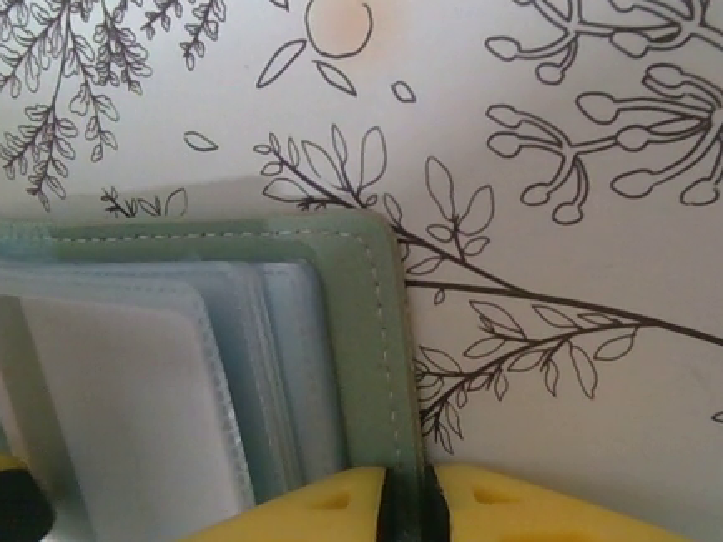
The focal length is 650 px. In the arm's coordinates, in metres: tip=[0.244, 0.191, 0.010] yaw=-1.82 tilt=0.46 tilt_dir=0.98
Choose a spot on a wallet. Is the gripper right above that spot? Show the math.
Wallet: pixel (177, 374)
Going straight down, the gripper lands at: (413, 493)
Error right in the picture ~ -0.030 m
Error up in the picture ~ 0.018 m
Picture right, in the arm's axes = (cos(yaw), sin(yaw)) = (cos(-1.82), sin(-1.82)) = (-0.247, -0.969)
Picture up, in the arm's axes = (-sin(yaw), cos(yaw)) = (0.969, -0.247)
Move = error right * picture right + error up * picture up = -0.030 * (-0.247, -0.969) + 0.018 * (0.969, -0.247) = (0.025, 0.025) m
Target = tip + move = (0.244, 0.191) + (0.025, 0.025) = (0.269, 0.216) m
Distance to move = sqrt(0.025**2 + 0.025**2) = 0.035 m
Lined up (within 0.02 m)? 0.035 >= 0.02, so no
